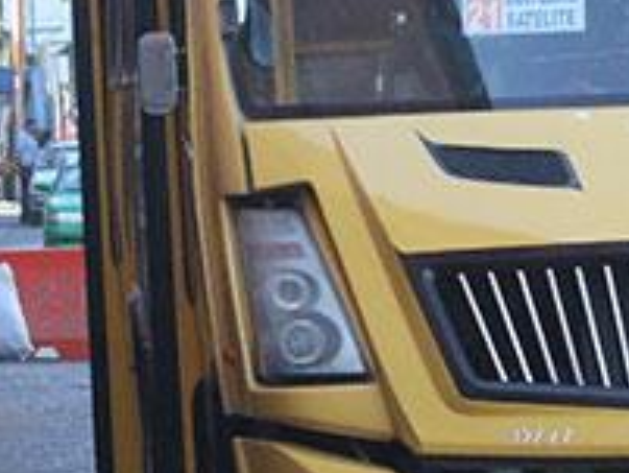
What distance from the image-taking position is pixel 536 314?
8.41 metres

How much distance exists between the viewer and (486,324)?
331 inches

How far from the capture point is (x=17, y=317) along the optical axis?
10459 mm

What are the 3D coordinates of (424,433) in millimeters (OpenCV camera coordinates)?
(242, 436, 8383)

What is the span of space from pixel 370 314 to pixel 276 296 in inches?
9.9

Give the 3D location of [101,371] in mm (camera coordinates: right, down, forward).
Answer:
(-681, 431, 12171)

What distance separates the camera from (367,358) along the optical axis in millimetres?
8454

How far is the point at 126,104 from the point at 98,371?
1.12m

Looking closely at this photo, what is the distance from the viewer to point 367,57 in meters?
8.83

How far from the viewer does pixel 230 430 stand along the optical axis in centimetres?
889

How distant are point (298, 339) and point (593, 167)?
0.77 meters

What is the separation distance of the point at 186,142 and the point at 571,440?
1.69 m

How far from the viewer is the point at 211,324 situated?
29.8 feet

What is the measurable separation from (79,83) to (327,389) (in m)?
3.98

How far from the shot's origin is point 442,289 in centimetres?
841

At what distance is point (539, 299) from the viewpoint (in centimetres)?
841

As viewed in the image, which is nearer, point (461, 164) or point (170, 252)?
point (461, 164)

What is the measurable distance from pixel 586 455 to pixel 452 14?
116 cm

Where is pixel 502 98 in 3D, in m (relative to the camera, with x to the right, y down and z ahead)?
(0.43, -0.32, 8.74)
